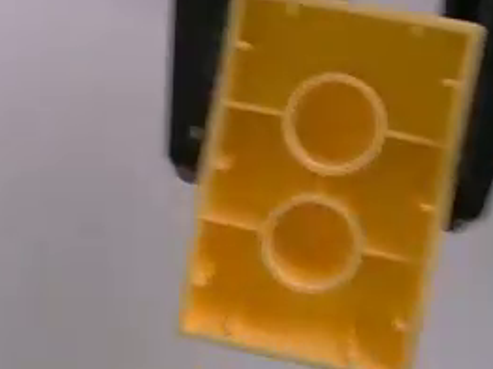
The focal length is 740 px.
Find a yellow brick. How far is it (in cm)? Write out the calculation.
Position in the image: (330, 183)
Edge pixels: (293, 358), (359, 7)
Size in pixels = √((359 - 293)² + (358 - 7)²) = 357 px
Real size ≈ 4.6 cm
Depth = focal length × real size / size in pixels = 740 × 4.6 / 357 = 9.5 cm
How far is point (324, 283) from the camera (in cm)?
9.6
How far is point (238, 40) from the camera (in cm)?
9.5
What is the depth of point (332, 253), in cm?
9.8
